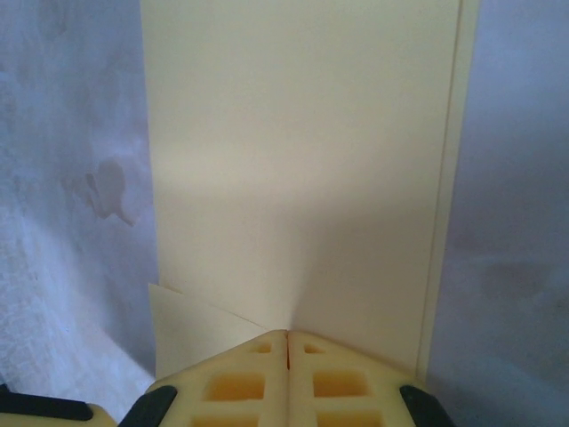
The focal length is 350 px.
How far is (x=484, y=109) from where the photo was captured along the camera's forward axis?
0.188 ft

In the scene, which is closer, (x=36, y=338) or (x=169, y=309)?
(x=169, y=309)

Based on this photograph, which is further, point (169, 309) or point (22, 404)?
point (169, 309)

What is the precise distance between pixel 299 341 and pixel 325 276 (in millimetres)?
17

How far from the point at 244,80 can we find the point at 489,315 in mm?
76

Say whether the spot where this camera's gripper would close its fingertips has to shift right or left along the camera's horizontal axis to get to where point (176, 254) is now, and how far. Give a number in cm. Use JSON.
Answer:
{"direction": "left", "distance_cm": 3.9}

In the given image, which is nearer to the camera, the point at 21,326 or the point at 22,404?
the point at 22,404

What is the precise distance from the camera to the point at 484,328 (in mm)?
63

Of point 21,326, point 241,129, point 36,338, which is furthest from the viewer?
point 21,326

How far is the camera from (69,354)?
23.3cm

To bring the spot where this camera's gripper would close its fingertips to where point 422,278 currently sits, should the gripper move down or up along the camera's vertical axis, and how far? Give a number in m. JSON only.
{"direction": "up", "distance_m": 0.023}

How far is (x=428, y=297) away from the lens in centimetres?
6.8

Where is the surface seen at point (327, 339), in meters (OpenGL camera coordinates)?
(0.011, -0.030, -0.087)

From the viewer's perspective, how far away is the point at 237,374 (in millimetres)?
71

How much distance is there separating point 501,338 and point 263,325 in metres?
0.060

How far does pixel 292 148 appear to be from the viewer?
0.275ft

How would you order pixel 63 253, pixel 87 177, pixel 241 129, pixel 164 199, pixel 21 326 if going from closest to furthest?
1. pixel 241 129
2. pixel 164 199
3. pixel 87 177
4. pixel 63 253
5. pixel 21 326

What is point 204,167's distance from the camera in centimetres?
10.7

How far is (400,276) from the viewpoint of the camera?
0.234 feet

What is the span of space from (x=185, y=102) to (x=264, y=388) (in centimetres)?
8.5

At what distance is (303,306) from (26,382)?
391mm

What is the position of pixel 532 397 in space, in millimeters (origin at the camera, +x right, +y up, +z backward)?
(42, -31, -59)

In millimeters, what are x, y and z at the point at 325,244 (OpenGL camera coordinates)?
(10, -6, -82)

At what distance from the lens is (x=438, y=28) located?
60 millimetres

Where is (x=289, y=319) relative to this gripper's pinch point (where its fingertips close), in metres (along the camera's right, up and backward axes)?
(0.001, 0.008, -0.001)

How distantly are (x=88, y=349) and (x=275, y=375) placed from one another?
0.613 ft

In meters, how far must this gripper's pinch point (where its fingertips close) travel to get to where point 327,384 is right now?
0.023
